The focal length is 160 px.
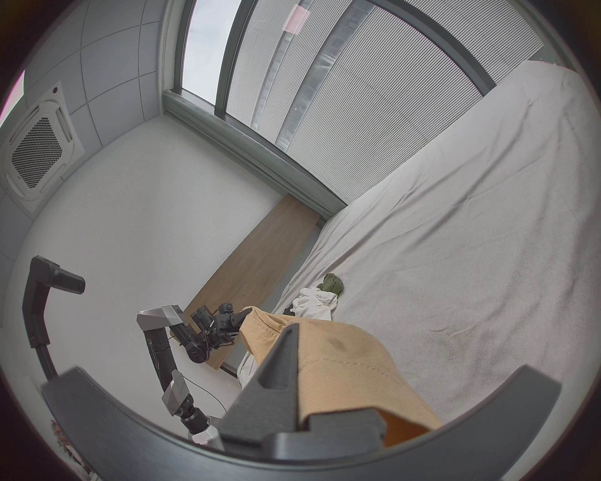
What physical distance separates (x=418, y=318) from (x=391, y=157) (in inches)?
43.75

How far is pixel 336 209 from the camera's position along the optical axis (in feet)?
4.69

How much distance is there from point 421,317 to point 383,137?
113.0cm

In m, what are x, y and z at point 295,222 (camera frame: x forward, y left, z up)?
(1.450, 0.035, 0.172)

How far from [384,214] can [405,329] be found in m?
0.52

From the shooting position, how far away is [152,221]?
98.8cm

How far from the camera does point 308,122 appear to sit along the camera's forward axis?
1098 millimetres

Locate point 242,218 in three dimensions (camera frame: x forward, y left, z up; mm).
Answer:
(1341, 494, 197)

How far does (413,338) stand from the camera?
232 mm

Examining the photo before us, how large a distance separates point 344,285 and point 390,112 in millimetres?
1079

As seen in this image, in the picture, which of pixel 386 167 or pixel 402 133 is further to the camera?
pixel 386 167

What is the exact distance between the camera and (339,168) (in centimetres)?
124.6

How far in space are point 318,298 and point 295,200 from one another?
1.16 meters

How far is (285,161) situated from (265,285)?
1084 millimetres

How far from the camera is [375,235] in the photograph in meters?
0.61

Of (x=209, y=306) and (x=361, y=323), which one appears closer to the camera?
(x=361, y=323)

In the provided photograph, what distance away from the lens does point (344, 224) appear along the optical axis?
3.461ft

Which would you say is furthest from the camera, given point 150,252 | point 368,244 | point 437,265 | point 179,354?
point 150,252

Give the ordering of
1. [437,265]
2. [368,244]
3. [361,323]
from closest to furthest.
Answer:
[437,265] < [361,323] < [368,244]

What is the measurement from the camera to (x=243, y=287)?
3.513 feet

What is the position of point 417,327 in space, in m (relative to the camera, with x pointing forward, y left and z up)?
(0.242, -0.223, -0.162)

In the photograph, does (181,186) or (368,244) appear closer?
(368,244)

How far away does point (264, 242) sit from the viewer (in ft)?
4.15
